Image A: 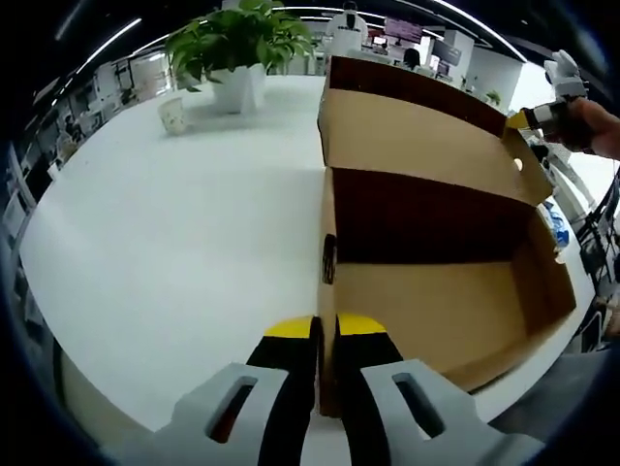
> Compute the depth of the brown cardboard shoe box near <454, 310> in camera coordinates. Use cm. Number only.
16.0
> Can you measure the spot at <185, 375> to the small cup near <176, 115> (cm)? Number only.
49.9
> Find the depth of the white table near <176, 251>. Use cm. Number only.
18.9
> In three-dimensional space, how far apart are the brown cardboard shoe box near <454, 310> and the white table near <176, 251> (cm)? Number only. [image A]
30.3
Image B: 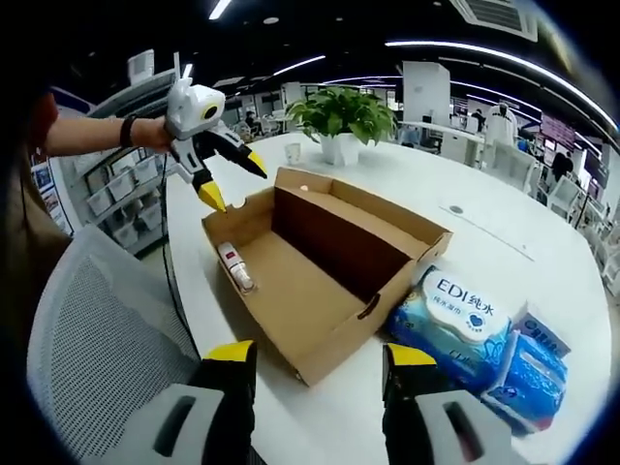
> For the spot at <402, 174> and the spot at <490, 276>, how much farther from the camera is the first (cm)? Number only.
35.7
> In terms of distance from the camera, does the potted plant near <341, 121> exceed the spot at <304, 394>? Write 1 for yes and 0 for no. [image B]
1
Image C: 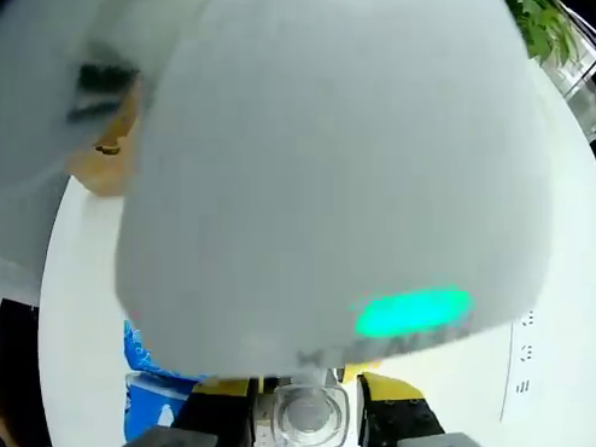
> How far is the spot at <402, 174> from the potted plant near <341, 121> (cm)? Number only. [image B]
26.8
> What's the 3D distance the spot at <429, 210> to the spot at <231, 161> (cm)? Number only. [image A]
28.8
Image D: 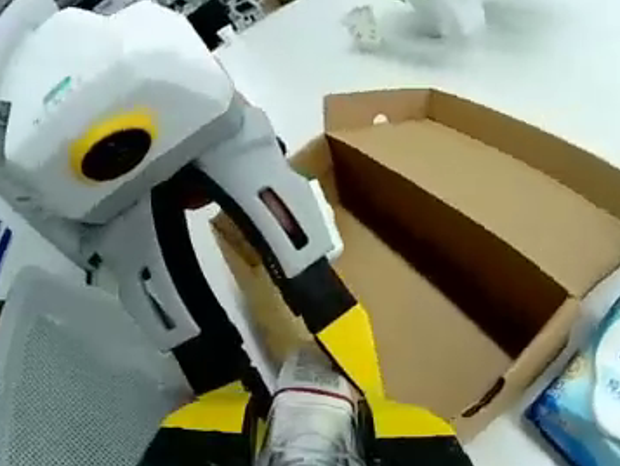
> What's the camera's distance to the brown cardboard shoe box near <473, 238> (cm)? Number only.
23.2
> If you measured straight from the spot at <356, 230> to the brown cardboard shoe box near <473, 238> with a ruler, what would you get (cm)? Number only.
16.5
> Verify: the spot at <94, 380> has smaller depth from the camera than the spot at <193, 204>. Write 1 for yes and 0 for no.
0
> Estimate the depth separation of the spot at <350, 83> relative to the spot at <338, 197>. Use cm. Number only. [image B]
412.7
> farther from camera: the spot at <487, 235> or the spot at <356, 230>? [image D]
spot at <356, 230>
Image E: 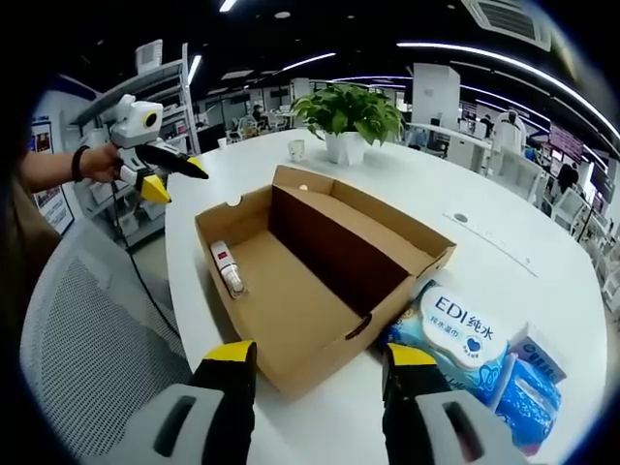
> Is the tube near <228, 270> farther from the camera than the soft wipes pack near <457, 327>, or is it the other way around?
tube
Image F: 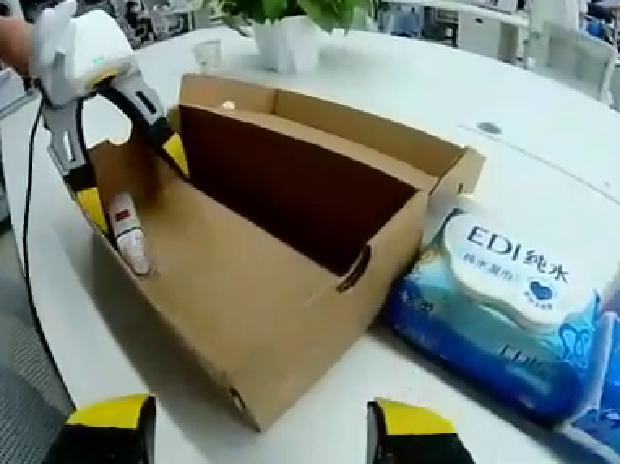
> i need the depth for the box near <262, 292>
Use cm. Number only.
25.4
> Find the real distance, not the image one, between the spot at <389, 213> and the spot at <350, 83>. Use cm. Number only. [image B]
652.9
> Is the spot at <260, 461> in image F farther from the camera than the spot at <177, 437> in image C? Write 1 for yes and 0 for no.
1
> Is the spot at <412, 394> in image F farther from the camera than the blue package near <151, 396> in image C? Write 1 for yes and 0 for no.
1
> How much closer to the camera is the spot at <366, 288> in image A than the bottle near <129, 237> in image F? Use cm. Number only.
9.4
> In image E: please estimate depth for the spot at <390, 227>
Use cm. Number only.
35.1
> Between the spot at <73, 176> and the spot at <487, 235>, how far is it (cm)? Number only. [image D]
22.1
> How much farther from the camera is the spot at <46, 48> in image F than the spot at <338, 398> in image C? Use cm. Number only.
7.6
